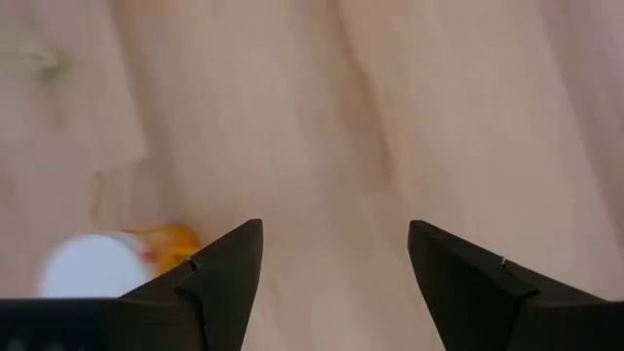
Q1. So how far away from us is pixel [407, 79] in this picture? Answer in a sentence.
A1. The distance from the camera to pixel [407, 79] is 18.6 cm.

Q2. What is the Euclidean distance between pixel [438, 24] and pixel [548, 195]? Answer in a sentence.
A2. The 3D distance between pixel [438, 24] and pixel [548, 195] comes to 11.8 cm.

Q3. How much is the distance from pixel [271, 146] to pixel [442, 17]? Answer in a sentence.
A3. Measured point to point, pixel [271, 146] and pixel [442, 17] are 12.8 cm apart.

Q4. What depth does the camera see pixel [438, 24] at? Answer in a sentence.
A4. Pixel [438, 24] is at a depth of 18.7 cm.

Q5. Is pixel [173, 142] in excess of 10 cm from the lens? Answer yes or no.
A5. Yes

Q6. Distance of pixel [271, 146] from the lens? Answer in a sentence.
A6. The depth of pixel [271, 146] is 18.9 cm.

